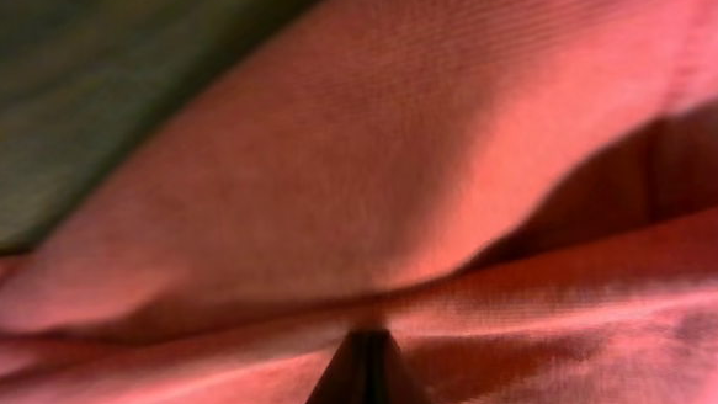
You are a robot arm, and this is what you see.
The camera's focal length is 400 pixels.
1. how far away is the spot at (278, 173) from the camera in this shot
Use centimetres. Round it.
The camera is 9 cm from the spot at (278, 173).
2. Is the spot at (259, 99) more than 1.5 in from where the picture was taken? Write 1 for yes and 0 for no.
1
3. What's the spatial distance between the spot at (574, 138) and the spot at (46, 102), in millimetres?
roughly 123 mm
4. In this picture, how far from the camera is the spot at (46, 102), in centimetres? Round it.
Depth: 10 cm.
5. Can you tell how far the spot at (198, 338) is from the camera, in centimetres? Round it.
It's roughly 12 cm from the lens.
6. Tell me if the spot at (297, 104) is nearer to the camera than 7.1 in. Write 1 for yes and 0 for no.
1
